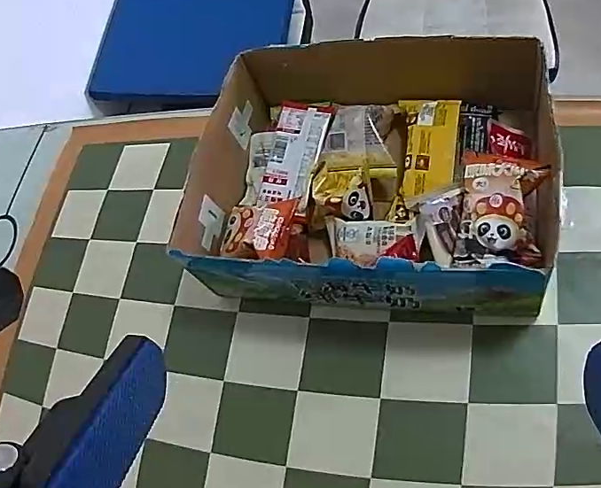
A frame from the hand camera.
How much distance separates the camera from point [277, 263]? 42.7 centimetres.
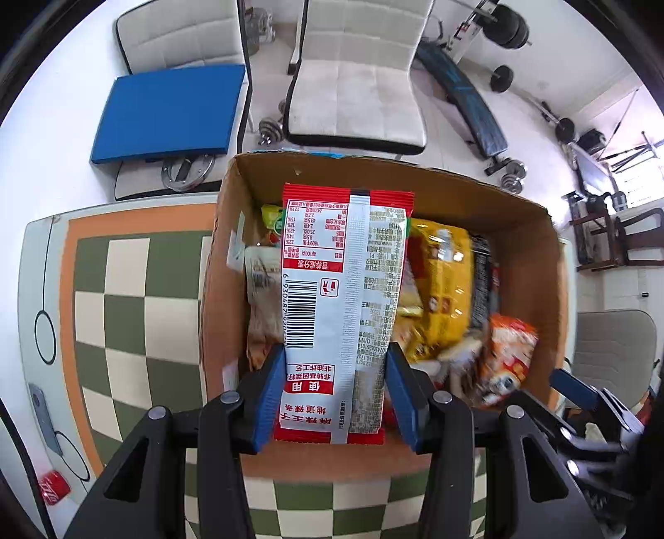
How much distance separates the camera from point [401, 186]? 20.4 centimetres.
